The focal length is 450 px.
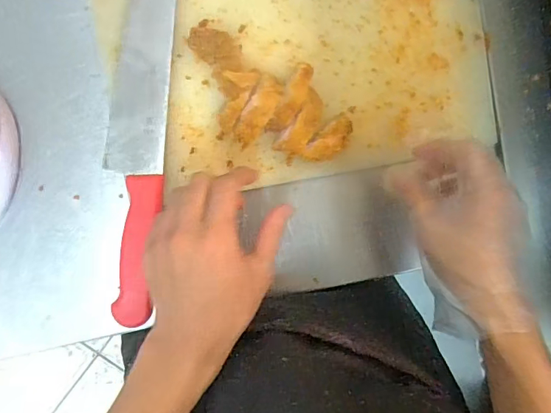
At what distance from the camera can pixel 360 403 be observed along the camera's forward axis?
293mm

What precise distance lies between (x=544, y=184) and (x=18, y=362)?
141.5 centimetres

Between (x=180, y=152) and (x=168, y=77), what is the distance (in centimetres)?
6.6

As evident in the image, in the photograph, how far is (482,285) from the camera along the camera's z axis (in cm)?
32.2

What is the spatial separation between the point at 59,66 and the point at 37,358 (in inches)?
46.08

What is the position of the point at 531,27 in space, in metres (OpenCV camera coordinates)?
(0.244, -0.171, 0.431)

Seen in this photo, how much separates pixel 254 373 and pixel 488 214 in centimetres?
20.3

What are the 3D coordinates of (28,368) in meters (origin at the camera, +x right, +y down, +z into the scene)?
(-0.713, 0.470, 1.307)

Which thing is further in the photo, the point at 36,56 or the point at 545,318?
the point at 545,318

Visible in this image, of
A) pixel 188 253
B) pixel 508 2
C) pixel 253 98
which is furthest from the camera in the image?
pixel 508 2

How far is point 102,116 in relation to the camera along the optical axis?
0.403 meters

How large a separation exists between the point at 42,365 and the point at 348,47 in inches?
51.59

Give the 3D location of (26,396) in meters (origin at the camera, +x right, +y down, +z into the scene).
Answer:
(-0.723, 0.554, 1.313)

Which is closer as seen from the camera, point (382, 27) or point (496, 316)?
point (496, 316)

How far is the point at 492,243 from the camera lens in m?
0.326

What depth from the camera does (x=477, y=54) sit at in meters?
0.418

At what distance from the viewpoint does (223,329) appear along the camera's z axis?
30.5 cm

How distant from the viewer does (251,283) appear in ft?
1.036

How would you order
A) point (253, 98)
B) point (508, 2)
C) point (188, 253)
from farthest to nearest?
point (508, 2), point (253, 98), point (188, 253)

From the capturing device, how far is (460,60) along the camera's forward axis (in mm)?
420

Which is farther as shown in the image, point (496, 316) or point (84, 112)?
point (84, 112)

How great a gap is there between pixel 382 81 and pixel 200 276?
0.794ft

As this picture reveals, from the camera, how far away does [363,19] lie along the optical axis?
414 mm
